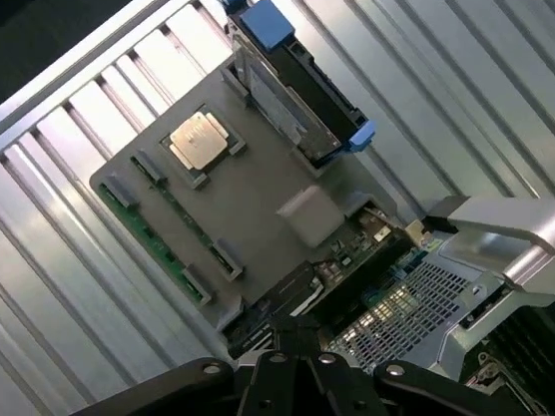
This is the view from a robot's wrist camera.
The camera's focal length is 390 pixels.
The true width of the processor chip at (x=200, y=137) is 4.9 centimetres.
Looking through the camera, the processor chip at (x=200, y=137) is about 35.8 centimetres away.
